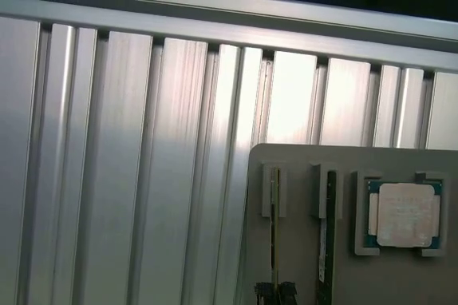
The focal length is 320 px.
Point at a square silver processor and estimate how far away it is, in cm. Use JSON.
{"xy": [404, 209], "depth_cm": 21.2}
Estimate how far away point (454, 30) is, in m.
0.231
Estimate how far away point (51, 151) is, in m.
0.226
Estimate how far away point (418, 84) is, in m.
0.232
